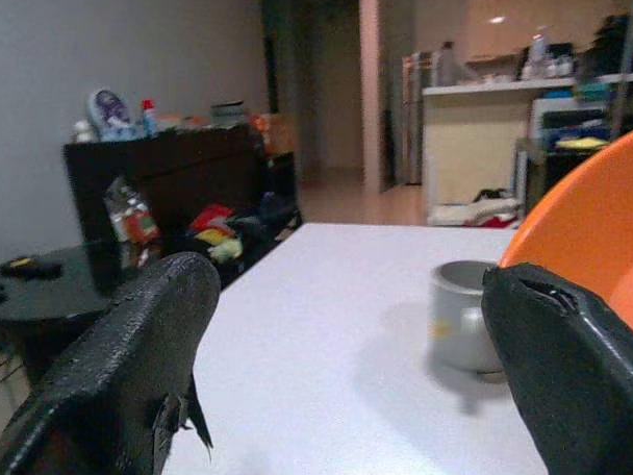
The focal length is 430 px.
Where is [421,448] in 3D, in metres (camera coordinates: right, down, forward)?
(0.078, 0.157, 0.314)

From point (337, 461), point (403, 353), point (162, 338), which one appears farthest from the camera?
point (403, 353)

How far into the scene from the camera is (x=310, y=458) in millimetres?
312

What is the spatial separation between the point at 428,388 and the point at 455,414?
0.037 metres

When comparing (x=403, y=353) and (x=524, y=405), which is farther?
(x=403, y=353)

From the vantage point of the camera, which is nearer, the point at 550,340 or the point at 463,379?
the point at 550,340

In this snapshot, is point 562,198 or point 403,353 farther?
point 403,353

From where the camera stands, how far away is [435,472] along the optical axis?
11.50 inches

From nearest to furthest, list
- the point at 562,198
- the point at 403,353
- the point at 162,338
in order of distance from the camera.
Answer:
the point at 162,338, the point at 562,198, the point at 403,353

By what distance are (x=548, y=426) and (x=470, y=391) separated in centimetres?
31.9

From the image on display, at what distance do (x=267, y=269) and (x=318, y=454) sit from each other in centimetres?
39.8

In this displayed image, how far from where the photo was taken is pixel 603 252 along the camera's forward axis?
0.587 feet

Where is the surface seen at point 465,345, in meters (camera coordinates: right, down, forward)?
(0.131, 0.095, 0.373)

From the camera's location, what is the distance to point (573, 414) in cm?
6.9

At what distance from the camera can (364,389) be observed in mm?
382

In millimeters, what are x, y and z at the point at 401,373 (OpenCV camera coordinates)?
(80, 128, 398)

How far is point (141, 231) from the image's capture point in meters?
1.510

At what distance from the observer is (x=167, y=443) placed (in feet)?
0.233

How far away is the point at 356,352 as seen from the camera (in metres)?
0.437

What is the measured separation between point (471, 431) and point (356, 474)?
0.318 feet

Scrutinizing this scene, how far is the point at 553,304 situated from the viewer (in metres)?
0.075

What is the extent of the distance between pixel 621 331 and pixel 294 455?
29.8cm

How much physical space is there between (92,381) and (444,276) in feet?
1.246
